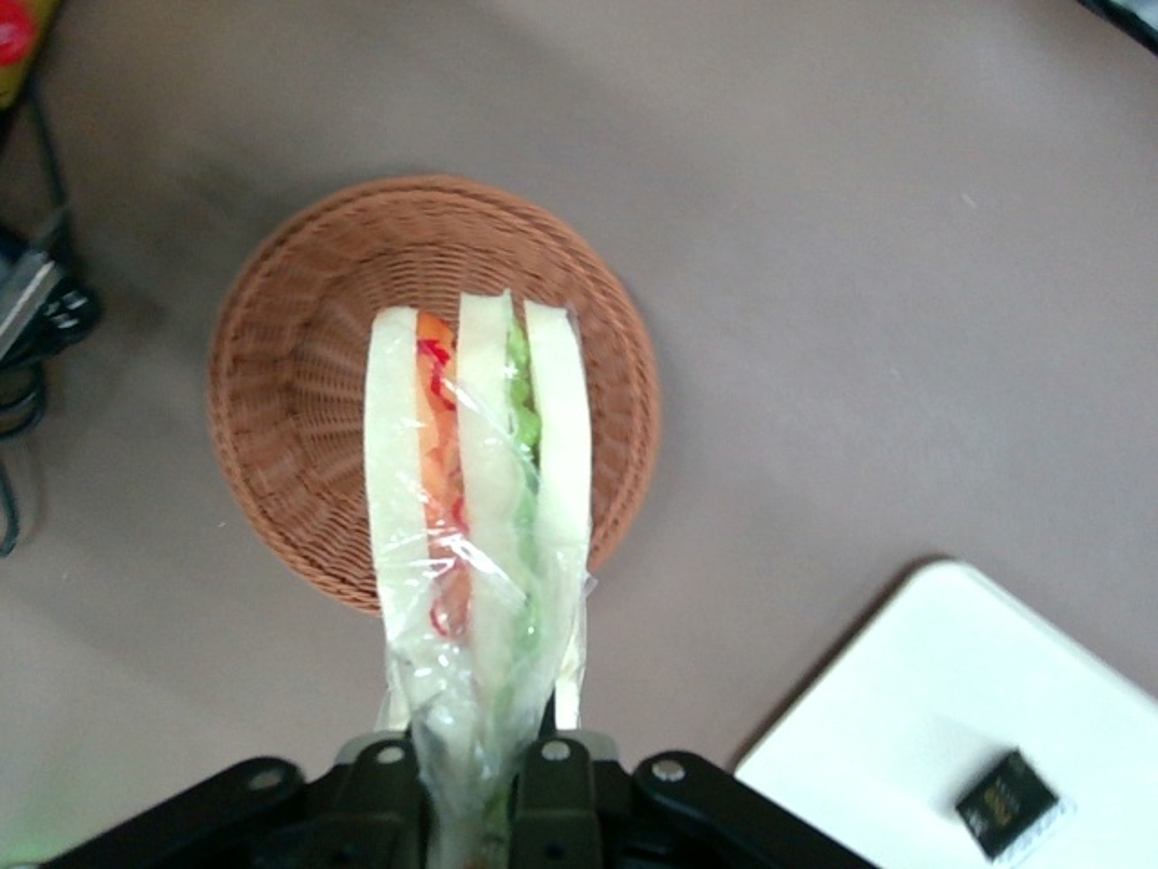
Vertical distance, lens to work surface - 0.492 meters.
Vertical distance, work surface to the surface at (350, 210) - 0.056 meters.
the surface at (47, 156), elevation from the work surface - 0.000 meters.
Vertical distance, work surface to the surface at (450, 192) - 0.056 meters.
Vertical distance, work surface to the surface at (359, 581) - 0.047 meters.
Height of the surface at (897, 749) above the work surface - 0.000 meters.
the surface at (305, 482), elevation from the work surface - 0.021 meters.
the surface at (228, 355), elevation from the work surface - 0.053 meters.
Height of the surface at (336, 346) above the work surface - 0.015 meters.
